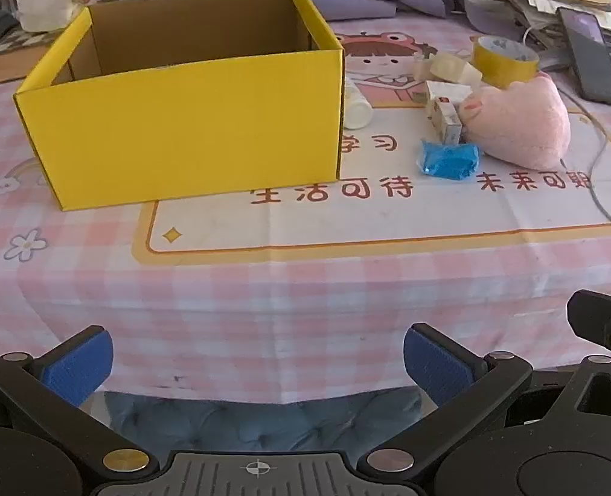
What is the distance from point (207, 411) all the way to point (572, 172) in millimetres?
786

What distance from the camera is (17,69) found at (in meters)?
0.515

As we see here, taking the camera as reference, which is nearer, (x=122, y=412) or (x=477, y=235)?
(x=477, y=235)

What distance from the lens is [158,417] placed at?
85.7 centimetres

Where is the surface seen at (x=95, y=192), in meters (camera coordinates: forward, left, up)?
(0.330, 0.167, 0.043)

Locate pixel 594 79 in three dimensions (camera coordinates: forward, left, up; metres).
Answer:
(0.488, -0.399, 0.217)

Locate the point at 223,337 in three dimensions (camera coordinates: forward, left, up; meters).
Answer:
(0.332, 0.061, -0.068)

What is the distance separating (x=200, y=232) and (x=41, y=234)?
135 mm

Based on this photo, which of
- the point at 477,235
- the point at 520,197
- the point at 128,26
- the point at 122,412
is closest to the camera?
the point at 477,235

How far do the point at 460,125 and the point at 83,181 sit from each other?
0.324m

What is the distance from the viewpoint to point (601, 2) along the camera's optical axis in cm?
50.6

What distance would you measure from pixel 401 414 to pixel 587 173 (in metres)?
0.660

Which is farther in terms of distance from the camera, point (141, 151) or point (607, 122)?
point (607, 122)

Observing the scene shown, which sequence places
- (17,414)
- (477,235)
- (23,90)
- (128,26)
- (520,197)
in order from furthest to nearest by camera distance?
(128,26), (520,197), (477,235), (23,90), (17,414)

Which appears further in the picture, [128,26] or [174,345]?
[128,26]

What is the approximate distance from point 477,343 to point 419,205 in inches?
5.03

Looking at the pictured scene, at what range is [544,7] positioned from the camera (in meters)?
0.528

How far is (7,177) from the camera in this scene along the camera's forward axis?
37.2 centimetres

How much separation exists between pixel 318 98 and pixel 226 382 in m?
0.256

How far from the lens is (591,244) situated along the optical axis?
32.0 cm

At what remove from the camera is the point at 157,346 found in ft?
1.122

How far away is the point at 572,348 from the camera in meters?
0.378

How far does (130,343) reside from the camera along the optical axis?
1.117ft
